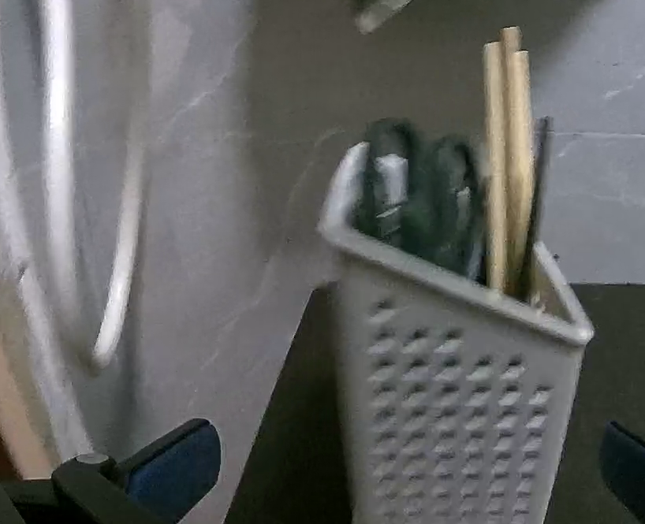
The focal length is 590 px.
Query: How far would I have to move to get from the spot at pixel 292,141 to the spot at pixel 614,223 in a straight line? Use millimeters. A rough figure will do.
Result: approx. 300 mm
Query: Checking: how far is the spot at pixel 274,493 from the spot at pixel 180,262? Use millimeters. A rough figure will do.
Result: approx. 318 mm
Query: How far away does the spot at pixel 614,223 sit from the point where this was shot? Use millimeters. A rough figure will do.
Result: approx. 491 mm
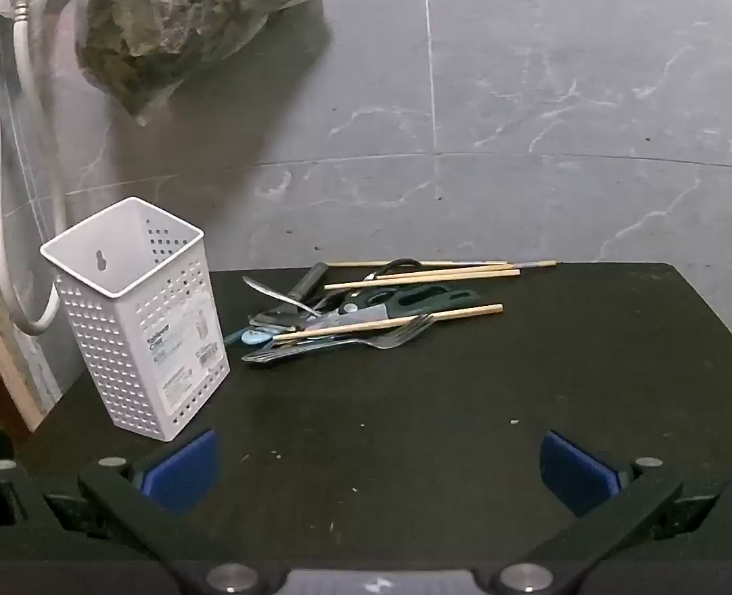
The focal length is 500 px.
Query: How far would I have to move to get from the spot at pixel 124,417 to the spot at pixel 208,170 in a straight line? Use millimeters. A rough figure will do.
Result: approx. 348 mm
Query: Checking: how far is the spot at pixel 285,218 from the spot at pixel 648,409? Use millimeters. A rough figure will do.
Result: approx. 472 mm
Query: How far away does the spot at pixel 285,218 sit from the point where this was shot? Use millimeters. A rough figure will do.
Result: approx. 632 mm
